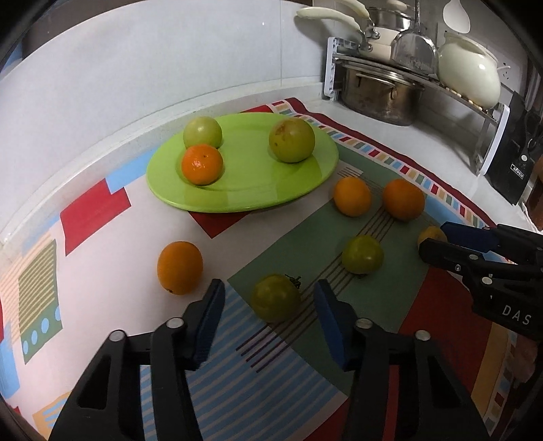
**Compare the depth of pixel [109, 248] and pixel [131, 215]; which is closer to the camera?**
pixel [109, 248]

**the depth at pixel [256, 305], in m?**
0.110

**Now determine: pixel [373, 224] or pixel [249, 286], which is farther from the camera?**
pixel [373, 224]

**distance camera pixel [95, 255]
Give it in m.**
0.151

